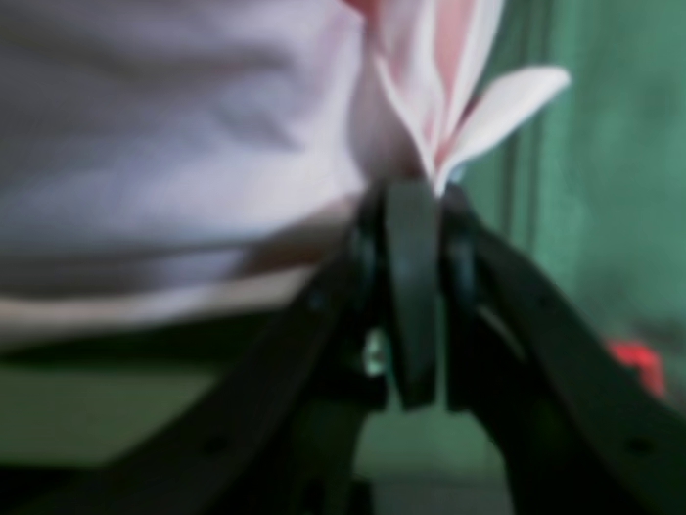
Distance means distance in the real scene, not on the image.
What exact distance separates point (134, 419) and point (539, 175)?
143mm

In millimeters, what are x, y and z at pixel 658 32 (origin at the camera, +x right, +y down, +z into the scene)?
(90, -65, 141)

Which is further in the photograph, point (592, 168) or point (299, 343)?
point (592, 168)

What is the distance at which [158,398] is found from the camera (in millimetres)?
171

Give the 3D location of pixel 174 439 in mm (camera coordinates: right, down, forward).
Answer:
(-19, 21, 65)

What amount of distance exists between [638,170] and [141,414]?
0.541ft

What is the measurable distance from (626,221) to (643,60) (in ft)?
0.153

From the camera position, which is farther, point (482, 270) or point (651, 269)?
point (651, 269)

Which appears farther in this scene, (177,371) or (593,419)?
(177,371)

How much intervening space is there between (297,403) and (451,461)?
114mm

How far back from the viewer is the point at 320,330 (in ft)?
0.263

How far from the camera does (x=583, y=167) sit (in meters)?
0.151

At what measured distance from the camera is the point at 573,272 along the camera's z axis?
0.501 feet

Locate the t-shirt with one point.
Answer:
(99,103)

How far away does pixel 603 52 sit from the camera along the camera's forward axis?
147mm

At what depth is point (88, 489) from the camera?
0.059m

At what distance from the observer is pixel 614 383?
0.205 ft

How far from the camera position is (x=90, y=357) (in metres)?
0.177
